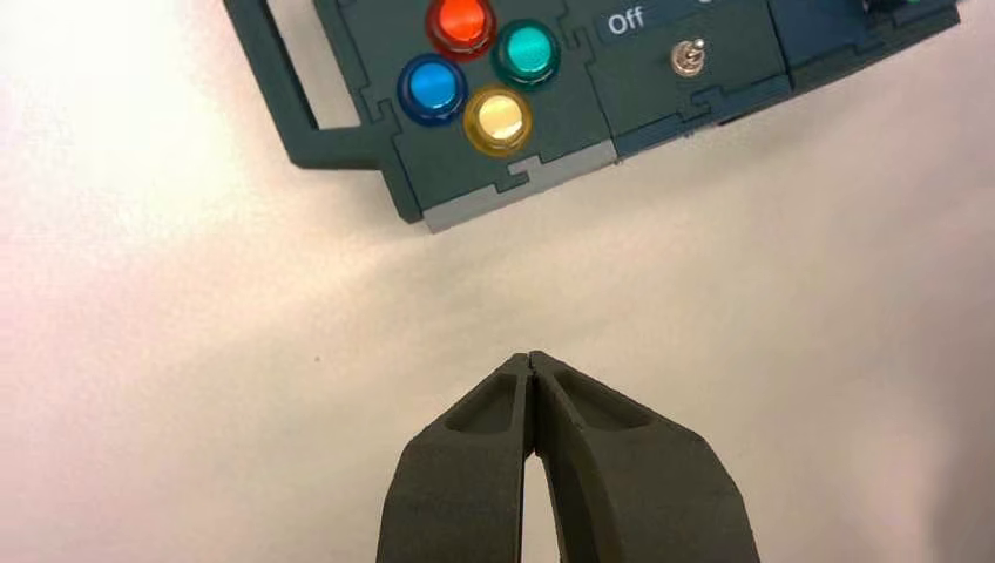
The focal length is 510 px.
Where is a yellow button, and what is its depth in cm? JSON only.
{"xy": [499, 116], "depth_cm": 24.0}
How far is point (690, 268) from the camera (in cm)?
35.5
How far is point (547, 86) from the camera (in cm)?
24.3
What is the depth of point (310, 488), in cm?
33.3
